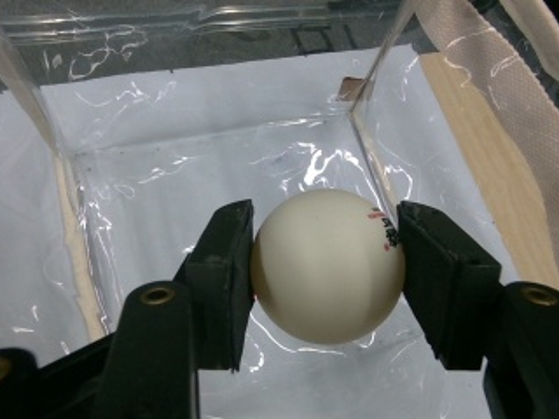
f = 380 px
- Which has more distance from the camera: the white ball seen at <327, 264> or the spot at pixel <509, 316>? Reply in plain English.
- Depth comparison of the spot at pixel <509, 316> and the white ball seen at <327, 264>: the farther is the white ball seen at <327, 264>.
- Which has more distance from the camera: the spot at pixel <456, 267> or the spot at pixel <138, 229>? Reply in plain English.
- Depth comparison of the spot at pixel <138, 229> and the spot at pixel <456, 267>: the farther is the spot at pixel <138, 229>.
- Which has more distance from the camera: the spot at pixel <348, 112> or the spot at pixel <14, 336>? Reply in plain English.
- Depth comparison of the spot at pixel <14, 336> and the spot at pixel <348, 112>: the farther is the spot at pixel <348, 112>.
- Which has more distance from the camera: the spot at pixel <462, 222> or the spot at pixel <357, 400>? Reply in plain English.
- Depth comparison of the spot at pixel <357, 400> and the spot at pixel <462, 222>: the farther is the spot at pixel <462, 222>.
